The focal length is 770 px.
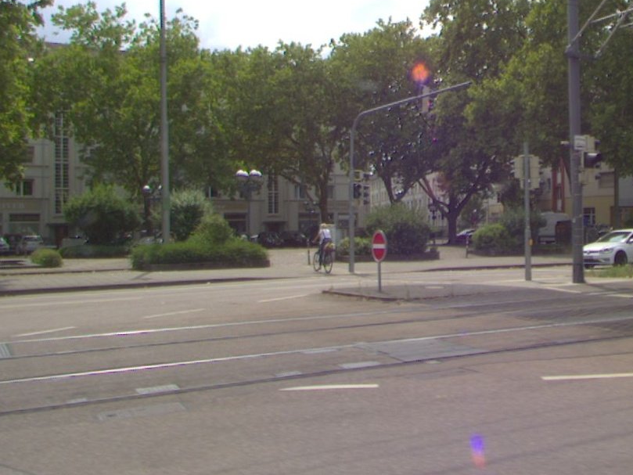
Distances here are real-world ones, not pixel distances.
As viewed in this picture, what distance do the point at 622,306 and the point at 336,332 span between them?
5.43 m

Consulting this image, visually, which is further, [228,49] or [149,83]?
[228,49]

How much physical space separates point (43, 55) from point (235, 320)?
181 ft

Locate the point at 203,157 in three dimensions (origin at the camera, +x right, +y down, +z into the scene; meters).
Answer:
(-7.71, -5.39, 55.45)

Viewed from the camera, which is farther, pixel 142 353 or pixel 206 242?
pixel 206 242

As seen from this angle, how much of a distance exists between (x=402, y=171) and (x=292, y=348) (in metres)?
52.4

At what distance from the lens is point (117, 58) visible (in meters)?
60.3

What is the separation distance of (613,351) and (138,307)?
10243 millimetres

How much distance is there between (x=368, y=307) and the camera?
1418 centimetres

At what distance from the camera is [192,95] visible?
58087 millimetres

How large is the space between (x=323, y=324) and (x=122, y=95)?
4941 cm

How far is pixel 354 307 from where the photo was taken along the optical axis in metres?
14.3

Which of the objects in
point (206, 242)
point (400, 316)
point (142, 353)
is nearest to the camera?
point (142, 353)

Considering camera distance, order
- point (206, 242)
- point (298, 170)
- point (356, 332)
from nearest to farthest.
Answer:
point (356, 332) → point (206, 242) → point (298, 170)

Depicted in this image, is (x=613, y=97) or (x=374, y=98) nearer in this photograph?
(x=613, y=97)

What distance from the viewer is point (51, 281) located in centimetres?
2532

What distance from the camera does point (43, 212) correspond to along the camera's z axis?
78.7 m

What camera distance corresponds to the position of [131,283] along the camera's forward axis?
2438 cm

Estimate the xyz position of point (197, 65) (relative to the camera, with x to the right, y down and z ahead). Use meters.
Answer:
(-8.08, -11.56, 55.24)

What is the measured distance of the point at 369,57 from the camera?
217 ft

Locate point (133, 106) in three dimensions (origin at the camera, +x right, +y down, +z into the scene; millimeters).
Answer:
(-12195, -8639, 54678)

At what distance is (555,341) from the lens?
9174mm

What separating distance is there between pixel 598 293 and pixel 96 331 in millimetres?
9882
